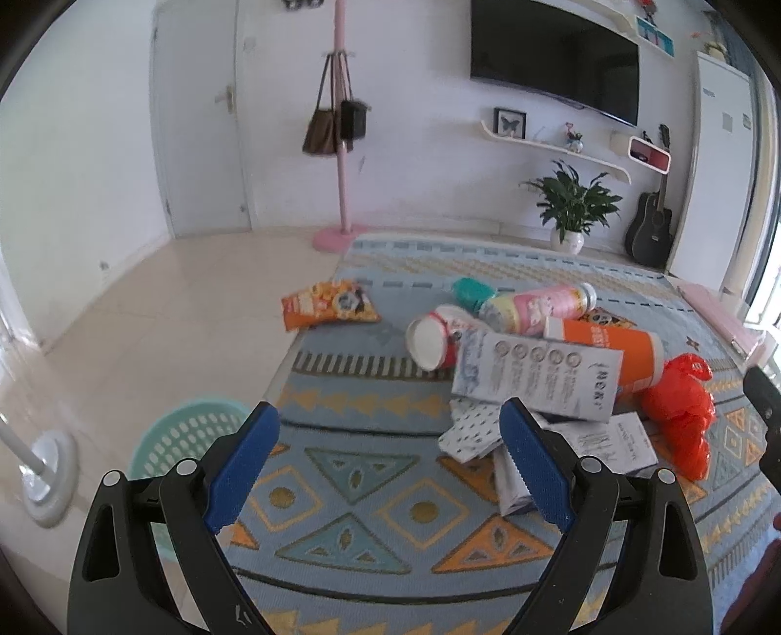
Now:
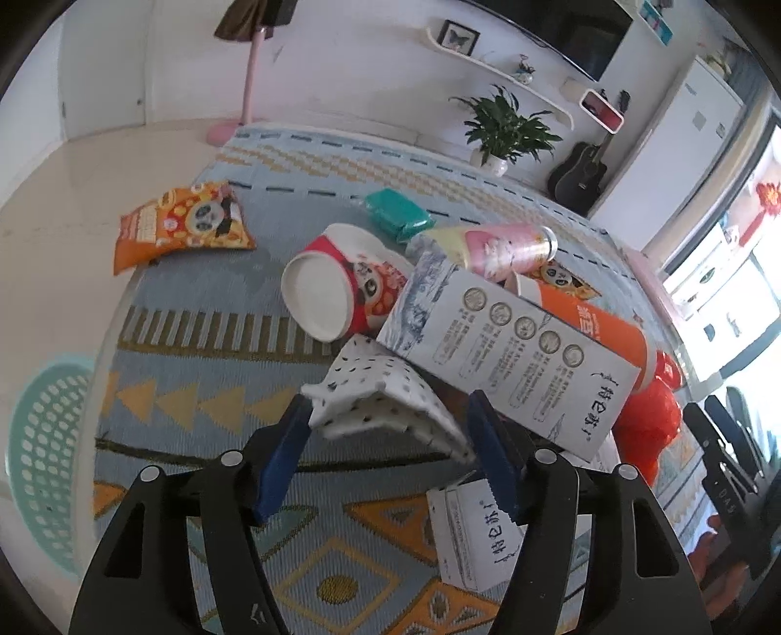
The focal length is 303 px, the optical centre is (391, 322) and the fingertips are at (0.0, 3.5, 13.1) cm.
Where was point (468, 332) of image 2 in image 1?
[504, 369]
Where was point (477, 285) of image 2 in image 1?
[502, 339]
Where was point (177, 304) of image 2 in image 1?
[333, 351]
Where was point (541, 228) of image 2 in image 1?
[580, 285]
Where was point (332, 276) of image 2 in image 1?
[435, 330]
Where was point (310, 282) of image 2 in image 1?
[421, 334]
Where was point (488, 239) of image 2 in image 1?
[531, 299]
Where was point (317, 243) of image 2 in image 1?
[424, 313]
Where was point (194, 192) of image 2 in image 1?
[334, 286]
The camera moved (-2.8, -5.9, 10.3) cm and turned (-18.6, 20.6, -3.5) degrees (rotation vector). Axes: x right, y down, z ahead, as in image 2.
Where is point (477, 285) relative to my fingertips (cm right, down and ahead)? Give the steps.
In image 1: (502, 339)
Lens distortion: too large to triangulate
Depth by eye ≈ 14.1 cm
Right of the camera ≈ 4.2 cm
Down from the camera ≈ -1.8 cm
From the fingertips = (right, down, depth) − fingertips = (4.2, -1.8, 14.1) − (0.0, 3.5, 13.1) = (4.2, -5.3, 1.0) cm
Would closing now pinch that exact spot? no
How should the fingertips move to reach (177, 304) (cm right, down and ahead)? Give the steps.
In image 1: (333, 351)
Lens distortion: significant, but it mostly cancels in the depth
With the camera's turn undone = (333, 351) rotated by (18.6, -20.6, 3.5) degrees = (203, 239)
Parallax in y = 239 − 304 = -65 px
Pixels from centre = 239 − 322 = -83 px
Depth = (focal length × move down − pixels from centre × move ahead) ÷ parallax = (303 × (-5.9) − (-83) × 10.3) ÷ (-65) = (-1787.7 − (-854.9)) ÷ (-65) = -932.8 ÷ (-65) = 14.4 cm
Right of the camera ≈ -12.5 cm
Down from the camera ≈ -1.0 cm
From the fingertips = (right, down, depth) − fingertips = (-12.5, -1.0, 14.4) − (0.0, 3.5, 13.1) = (-12.5, -4.5, 1.3) cm
Would closing now pinch that exact spot? no
